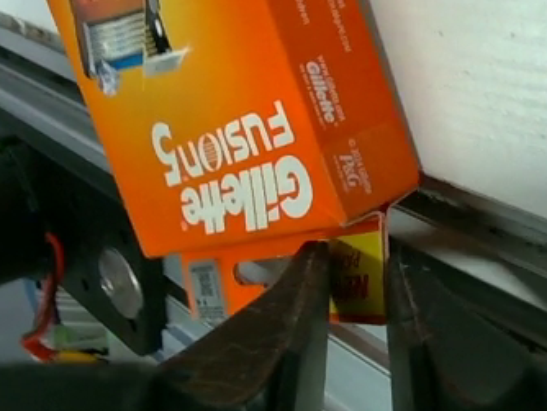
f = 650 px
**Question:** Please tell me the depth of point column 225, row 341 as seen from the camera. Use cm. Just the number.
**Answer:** 9

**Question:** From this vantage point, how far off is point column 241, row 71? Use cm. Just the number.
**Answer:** 14

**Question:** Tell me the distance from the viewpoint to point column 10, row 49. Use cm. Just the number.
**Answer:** 33

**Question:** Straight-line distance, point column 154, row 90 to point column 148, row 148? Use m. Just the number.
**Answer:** 0.02

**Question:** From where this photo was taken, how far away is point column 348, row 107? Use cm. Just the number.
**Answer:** 13

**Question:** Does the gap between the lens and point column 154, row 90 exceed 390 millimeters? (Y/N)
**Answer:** N

